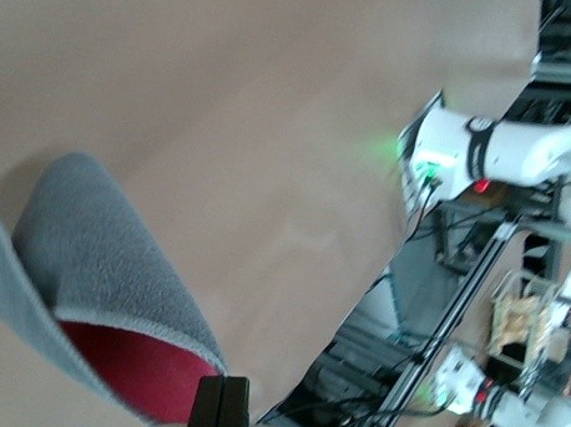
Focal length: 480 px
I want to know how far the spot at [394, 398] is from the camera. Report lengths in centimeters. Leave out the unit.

146.8

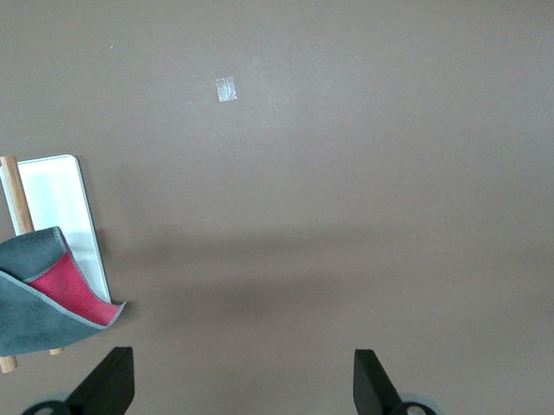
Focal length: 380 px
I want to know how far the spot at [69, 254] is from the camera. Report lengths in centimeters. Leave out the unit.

46.4

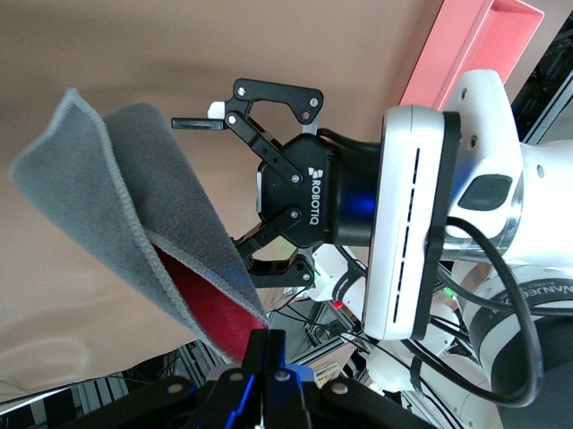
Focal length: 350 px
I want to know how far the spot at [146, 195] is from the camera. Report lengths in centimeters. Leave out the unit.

19.2

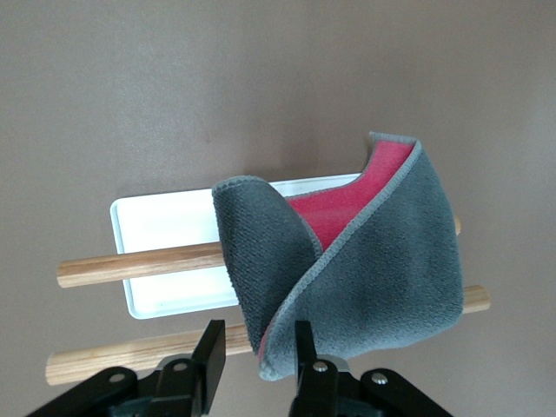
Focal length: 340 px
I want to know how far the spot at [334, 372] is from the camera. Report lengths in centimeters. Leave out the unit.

11.4

